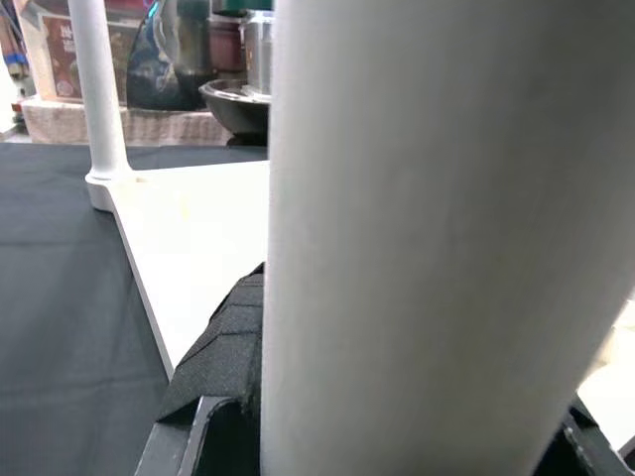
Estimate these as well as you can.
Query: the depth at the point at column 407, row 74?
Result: 4.4 cm
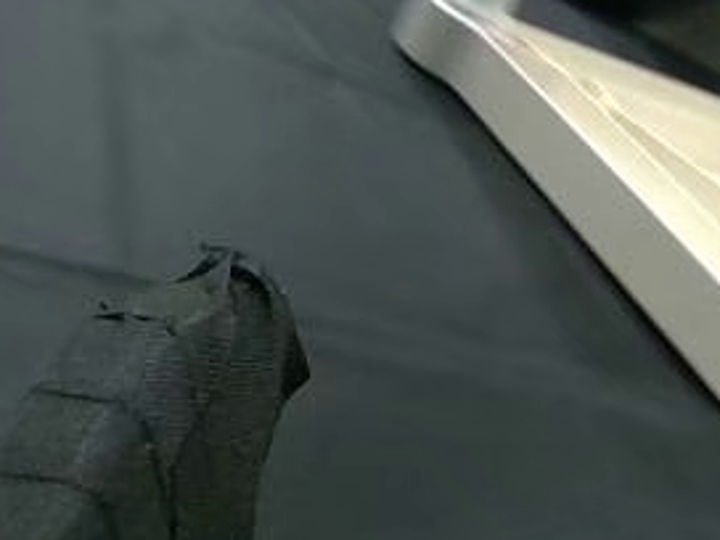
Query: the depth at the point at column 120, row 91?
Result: 38.0 cm
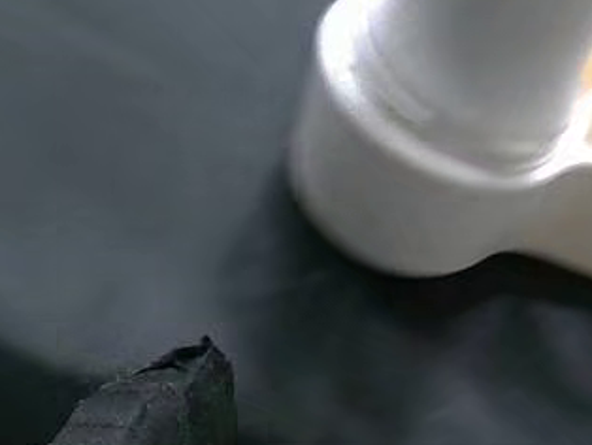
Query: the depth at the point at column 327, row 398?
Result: 14.6 cm
